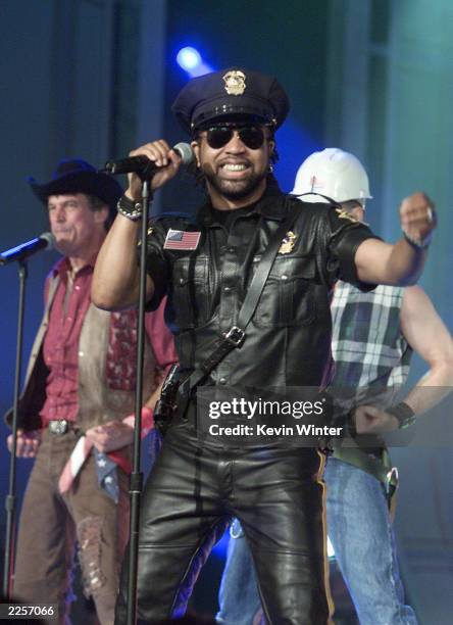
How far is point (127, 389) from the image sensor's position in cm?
996

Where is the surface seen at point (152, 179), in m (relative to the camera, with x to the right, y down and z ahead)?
(-0.23, -0.41, 6.54)

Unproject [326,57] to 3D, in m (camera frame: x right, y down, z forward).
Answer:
(0.73, -1.84, 15.54)

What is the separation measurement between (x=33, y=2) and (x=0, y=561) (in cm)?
351

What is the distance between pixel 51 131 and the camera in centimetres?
1369

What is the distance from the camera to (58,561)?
9.69 m

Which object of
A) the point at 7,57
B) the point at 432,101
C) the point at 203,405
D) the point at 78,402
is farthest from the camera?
the point at 432,101

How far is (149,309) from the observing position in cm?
697

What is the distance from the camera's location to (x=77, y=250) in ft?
34.2

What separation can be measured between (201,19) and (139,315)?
25.4ft

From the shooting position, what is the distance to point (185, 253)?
6871mm

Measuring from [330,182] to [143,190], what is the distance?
10.3ft

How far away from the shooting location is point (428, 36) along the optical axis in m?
16.0

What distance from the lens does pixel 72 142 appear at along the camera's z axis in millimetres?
13859

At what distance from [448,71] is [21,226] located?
13.1ft

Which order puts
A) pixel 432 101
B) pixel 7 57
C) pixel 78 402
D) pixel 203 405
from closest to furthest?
pixel 203 405 → pixel 78 402 → pixel 7 57 → pixel 432 101

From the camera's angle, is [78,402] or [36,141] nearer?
[78,402]

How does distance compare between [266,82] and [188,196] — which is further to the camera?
[188,196]

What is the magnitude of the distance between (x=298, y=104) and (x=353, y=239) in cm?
843

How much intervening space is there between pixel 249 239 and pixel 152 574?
1148 millimetres

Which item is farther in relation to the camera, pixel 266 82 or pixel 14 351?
pixel 14 351

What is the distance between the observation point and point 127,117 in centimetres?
1395

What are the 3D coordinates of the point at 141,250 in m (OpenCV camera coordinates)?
(-0.25, -0.18, 6.42)
